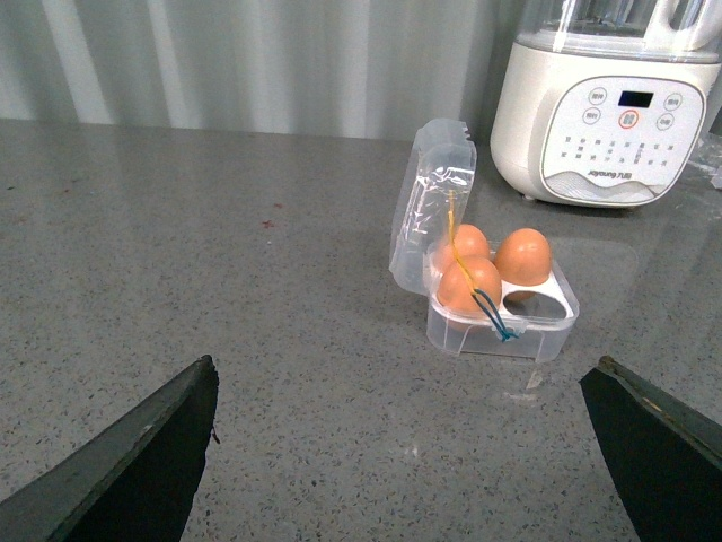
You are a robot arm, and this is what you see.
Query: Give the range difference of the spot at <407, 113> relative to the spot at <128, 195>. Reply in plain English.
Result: The spot at <407, 113> is farther by 0.220 metres.
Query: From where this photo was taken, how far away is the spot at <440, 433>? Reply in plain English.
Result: Roughly 0.255 metres.
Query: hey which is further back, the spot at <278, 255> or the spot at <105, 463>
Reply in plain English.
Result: The farther one is the spot at <278, 255>.
